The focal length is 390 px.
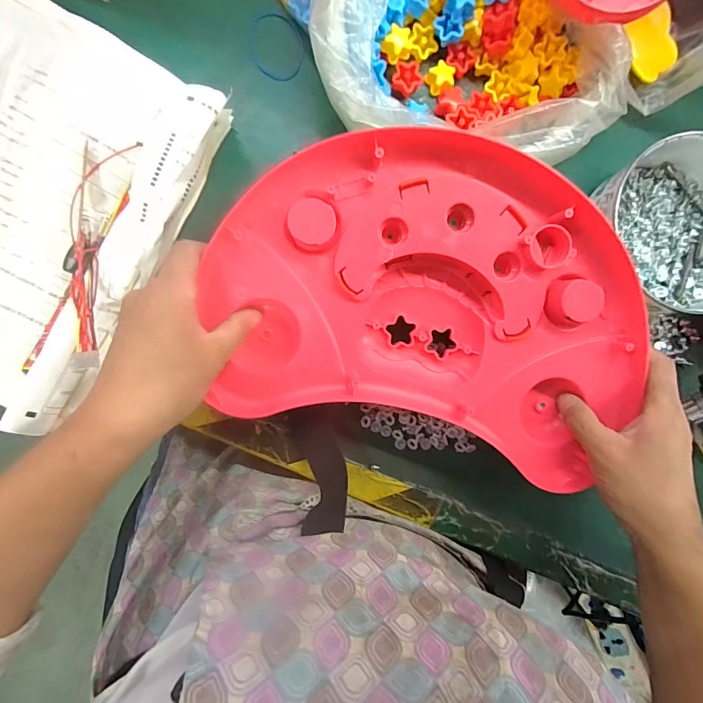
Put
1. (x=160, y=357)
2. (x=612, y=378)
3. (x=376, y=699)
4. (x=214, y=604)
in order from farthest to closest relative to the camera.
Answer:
(x=612, y=378) > (x=160, y=357) > (x=214, y=604) > (x=376, y=699)

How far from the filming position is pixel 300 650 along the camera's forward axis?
171 millimetres

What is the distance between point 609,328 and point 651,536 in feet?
0.493

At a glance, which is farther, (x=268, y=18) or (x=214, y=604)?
(x=268, y=18)

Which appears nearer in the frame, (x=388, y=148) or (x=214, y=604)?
(x=214, y=604)

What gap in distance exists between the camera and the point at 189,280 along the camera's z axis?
243 mm

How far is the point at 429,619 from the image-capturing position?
19.4cm

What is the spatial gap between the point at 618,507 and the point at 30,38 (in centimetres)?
55.8

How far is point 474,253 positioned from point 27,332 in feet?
1.132

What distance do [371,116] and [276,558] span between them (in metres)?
0.319

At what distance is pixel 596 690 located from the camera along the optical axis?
0.617 ft

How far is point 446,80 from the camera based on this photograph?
13.17 inches

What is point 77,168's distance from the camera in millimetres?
293

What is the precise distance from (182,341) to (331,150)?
0.527 feet

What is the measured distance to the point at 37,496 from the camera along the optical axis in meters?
0.201

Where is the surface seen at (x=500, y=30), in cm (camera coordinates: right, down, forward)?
(12.1, -26.1, 31.5)

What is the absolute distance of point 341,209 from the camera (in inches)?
11.09

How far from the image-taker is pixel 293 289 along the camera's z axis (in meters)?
0.285

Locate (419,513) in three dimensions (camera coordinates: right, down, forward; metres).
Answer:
(0.059, 0.140, 0.336)

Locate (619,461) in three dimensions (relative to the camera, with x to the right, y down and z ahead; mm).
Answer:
(186, 76, 269)

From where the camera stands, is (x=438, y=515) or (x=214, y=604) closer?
(x=214, y=604)

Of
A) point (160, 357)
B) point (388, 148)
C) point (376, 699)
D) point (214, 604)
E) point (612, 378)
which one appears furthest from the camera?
point (612, 378)

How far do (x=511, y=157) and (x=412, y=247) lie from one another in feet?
0.312
